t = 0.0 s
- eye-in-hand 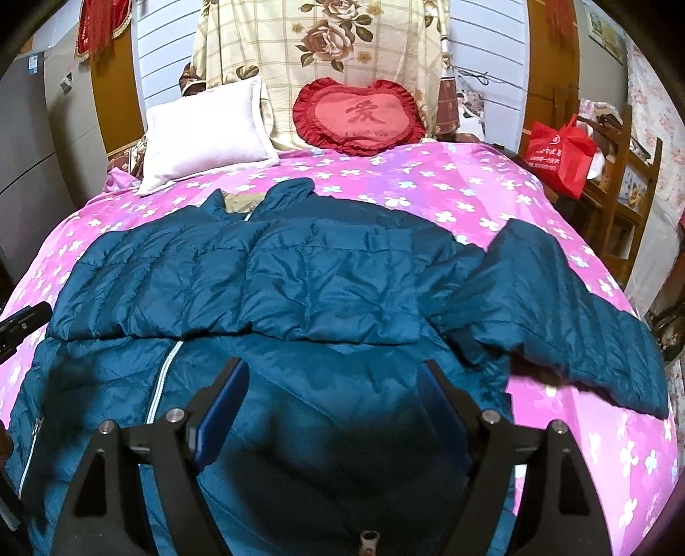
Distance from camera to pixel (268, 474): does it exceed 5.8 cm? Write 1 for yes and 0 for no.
1

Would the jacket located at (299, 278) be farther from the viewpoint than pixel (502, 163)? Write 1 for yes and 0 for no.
0

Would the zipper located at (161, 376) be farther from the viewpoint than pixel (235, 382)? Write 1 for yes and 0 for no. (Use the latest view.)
1

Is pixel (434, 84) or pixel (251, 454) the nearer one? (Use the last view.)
Pixel (251, 454).

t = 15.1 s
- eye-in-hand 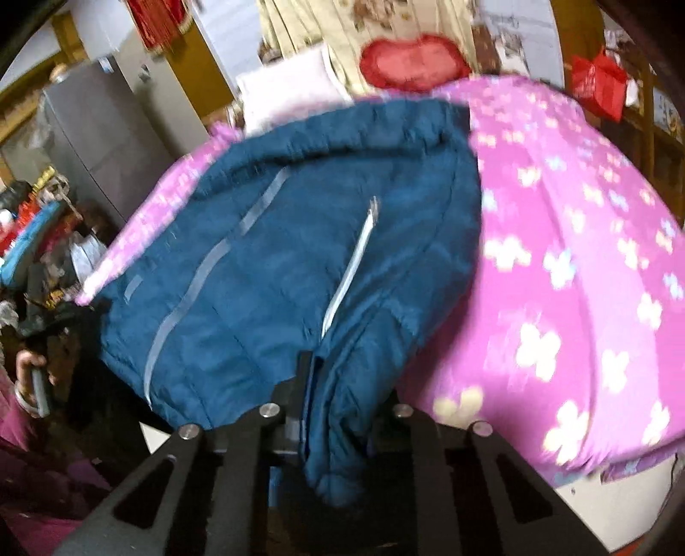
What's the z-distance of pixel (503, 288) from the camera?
17.2 cm.

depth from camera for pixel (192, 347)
20.0 cm.

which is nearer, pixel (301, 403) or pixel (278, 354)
Pixel (301, 403).

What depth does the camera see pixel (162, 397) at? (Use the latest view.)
18.9 cm.

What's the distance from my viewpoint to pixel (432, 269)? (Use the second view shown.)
15.0 cm.

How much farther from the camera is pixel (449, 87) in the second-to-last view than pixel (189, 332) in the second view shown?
38.8 cm.

